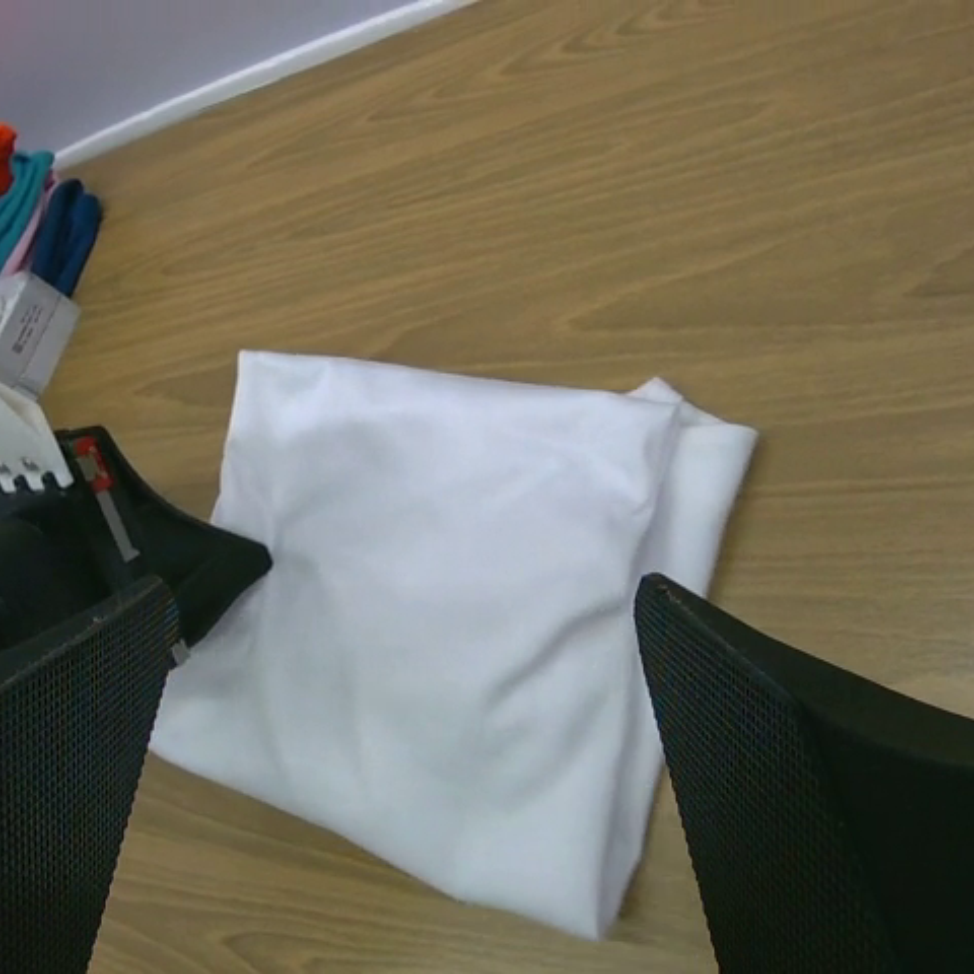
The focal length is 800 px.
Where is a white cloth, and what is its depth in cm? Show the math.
Position in the image: (429, 688)
Endpoints: (373, 850), (502, 383)
Size in pixels = sqrt((502 - 373)**2 + (850 - 383)**2) = 484 px
Physical size ~ 18.7 cm
Depth = focal length * physical size / size in pixels = 800 * 18.7 / 484 = 30.9 cm
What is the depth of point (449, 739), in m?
0.280
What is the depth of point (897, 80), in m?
0.320
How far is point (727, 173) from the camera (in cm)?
34.6
